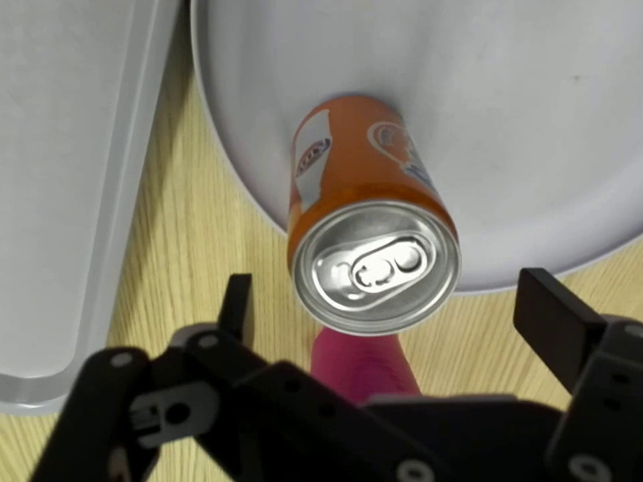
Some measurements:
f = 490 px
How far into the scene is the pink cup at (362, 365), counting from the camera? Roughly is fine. 27 cm
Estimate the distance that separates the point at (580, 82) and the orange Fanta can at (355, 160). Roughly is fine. 13 cm
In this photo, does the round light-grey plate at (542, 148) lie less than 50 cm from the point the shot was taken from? yes
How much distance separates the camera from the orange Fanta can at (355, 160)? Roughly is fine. 17 cm
